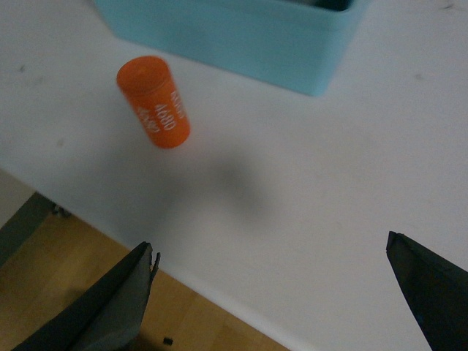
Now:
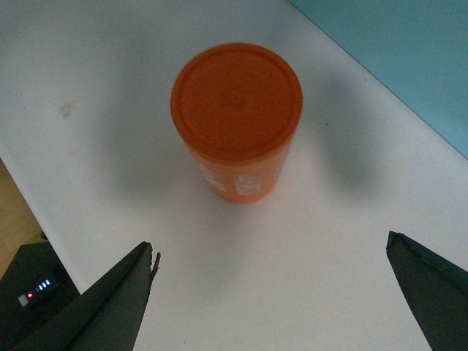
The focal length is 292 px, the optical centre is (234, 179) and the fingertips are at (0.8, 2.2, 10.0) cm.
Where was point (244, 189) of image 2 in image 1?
[165, 121]
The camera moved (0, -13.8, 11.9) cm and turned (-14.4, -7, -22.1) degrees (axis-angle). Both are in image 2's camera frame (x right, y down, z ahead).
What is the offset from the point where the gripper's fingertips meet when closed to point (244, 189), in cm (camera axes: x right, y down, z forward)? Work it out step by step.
Match in image 1: (165, 121)
Lens distortion: small
With the camera's turn undone = (165, 121) rotated by (14.4, 7, 22.1) degrees = (240, 25)
Disparity in y = 25 − 189 = -164 px
Pixels from centre = 25 − 179 = -154 px
Depth = (focal length × move down − pixels from centre × move ahead) / disparity = (292 × (-13.8) − (-154) × 11.9) / (-164) = (-4029.6 − (-1832.6)) / (-164) = -2197 / (-164) = 13.4 cm
Right of the camera = (x − centre x) × depth / focal length = (244 − 234) × 13.4 / 292 = 0.5 cm
Down from the camera = (y − centre y) × depth / focal length = (189 − 179) × 13.4 / 292 = 0.5 cm
Offset = (right, down, depth) − fingertips = (0.5, 0.5, 13.4) − (0.8, 2.2, 10.0) = (-0.3, -1.7, 3.4) cm
Would closing now pinch that exact spot? no
